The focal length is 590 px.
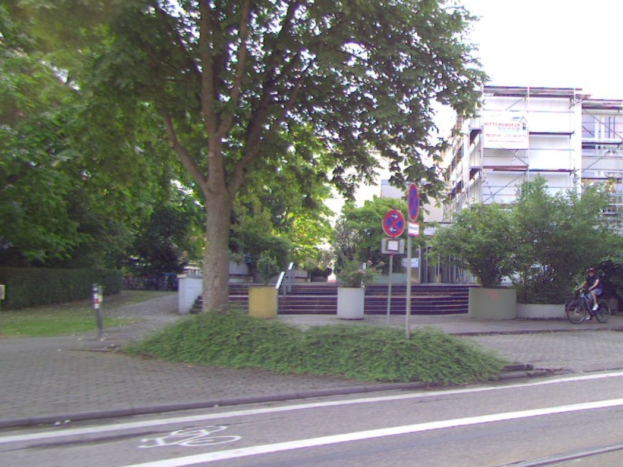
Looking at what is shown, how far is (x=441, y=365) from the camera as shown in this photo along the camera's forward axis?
9.41 metres

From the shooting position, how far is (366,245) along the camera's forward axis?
1152 inches

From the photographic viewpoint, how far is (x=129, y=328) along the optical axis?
48.0 ft

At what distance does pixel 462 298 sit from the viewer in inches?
870

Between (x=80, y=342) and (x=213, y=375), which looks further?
(x=80, y=342)

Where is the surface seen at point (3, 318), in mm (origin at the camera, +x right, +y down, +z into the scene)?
(-7677, 2130, 16376)

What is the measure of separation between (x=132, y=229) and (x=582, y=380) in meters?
20.8

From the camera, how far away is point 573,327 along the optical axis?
15.9 metres

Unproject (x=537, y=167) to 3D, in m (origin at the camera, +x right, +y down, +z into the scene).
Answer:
(12.59, -3.60, 31.39)

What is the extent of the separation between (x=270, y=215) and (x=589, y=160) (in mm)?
18202

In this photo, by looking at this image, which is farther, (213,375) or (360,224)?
(360,224)

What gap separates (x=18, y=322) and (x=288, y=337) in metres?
8.01

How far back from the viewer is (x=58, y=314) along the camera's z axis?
17823 mm

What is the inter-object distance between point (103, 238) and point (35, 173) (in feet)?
9.02

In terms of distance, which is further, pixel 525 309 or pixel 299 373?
pixel 525 309

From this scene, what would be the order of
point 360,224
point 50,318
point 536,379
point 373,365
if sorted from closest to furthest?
point 536,379 < point 373,365 < point 50,318 < point 360,224

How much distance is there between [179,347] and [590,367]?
752cm

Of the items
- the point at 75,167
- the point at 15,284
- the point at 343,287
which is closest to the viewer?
the point at 15,284

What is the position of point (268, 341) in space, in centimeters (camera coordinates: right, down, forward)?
(-75, 193, 1101)

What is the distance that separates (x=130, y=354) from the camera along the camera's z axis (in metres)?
10.7

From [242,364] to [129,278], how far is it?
1791 cm

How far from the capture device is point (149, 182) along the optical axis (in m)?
21.3

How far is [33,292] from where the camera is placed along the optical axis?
64.6 feet
